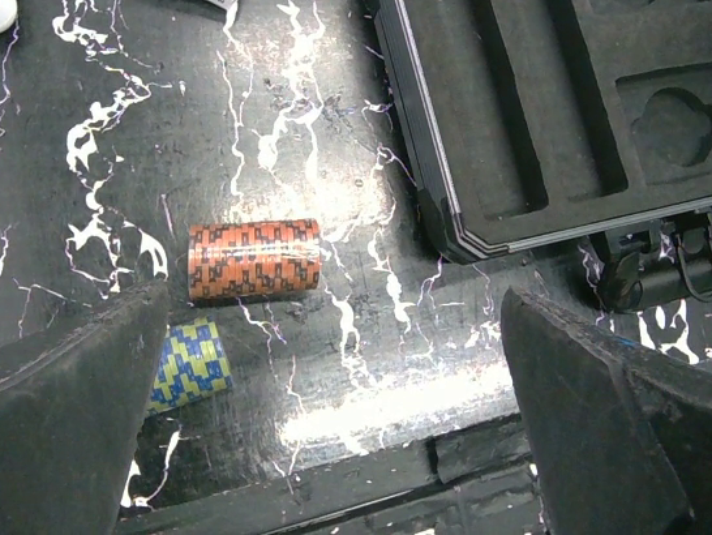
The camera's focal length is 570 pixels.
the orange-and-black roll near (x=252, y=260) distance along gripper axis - 0.089 metres
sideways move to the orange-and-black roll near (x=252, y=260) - Left: 0.043 metres
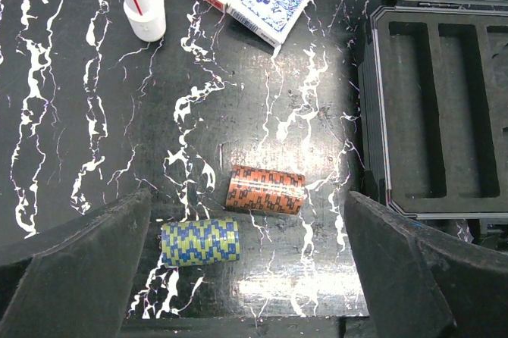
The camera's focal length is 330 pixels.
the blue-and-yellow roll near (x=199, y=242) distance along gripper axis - 0.042 metres
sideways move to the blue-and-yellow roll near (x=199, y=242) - Left: 0.041 metres
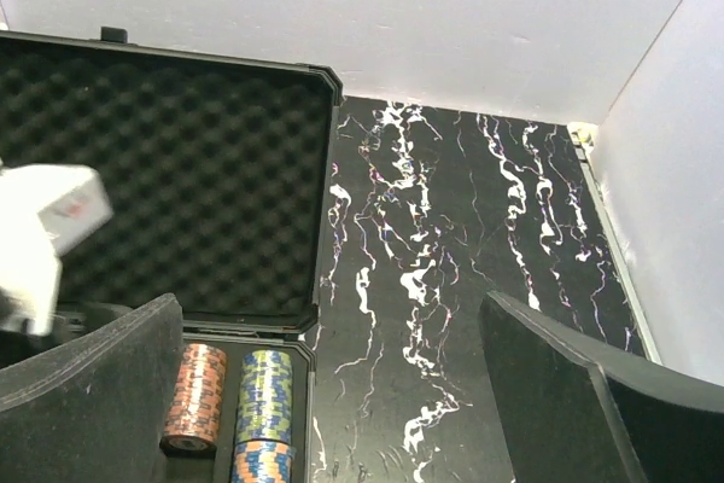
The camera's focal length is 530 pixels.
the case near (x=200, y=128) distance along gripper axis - 0.244 metres
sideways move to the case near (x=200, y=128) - Left: 0.102 metres
